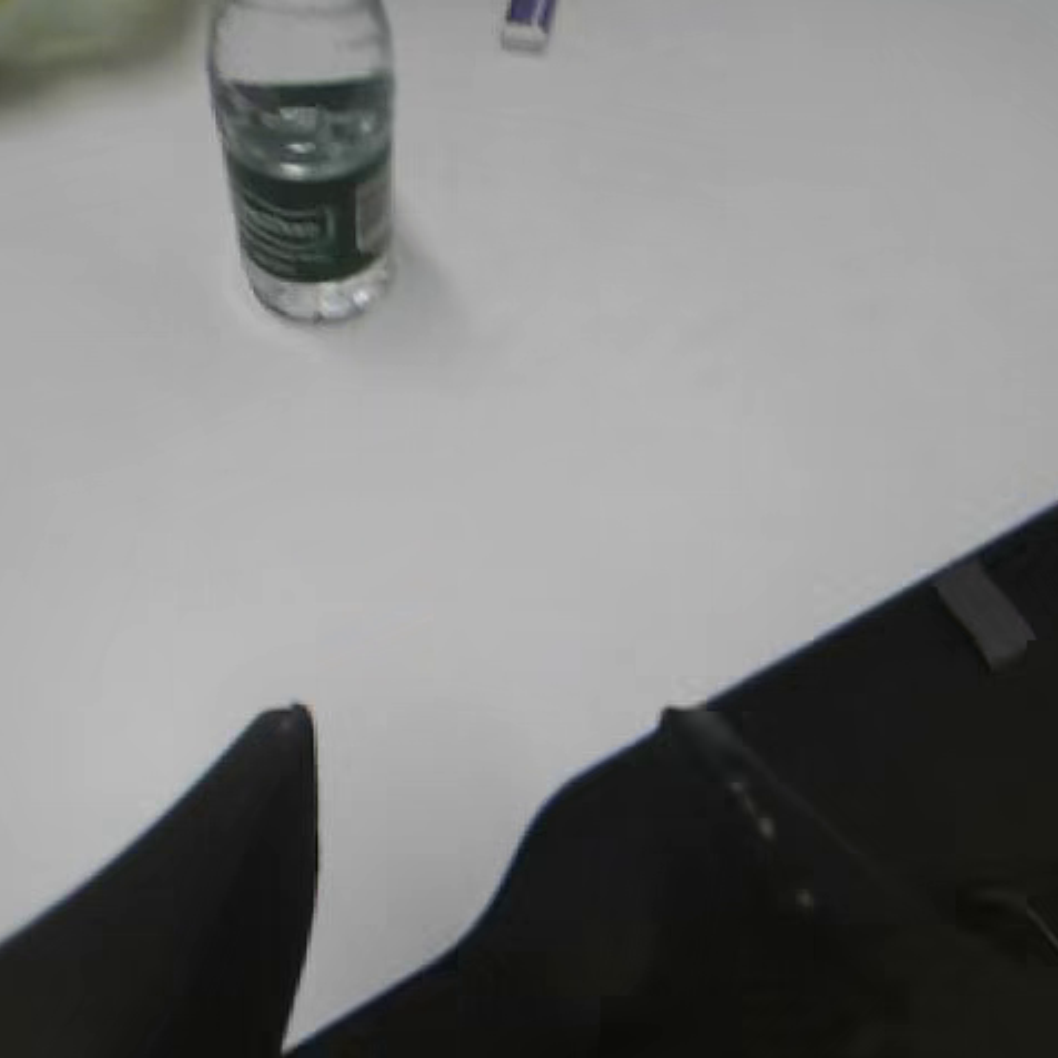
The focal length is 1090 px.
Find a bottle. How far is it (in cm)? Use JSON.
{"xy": [303, 67], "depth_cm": 30.8}
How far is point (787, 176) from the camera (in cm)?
46.1
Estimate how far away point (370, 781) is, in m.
0.332
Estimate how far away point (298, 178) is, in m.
0.342
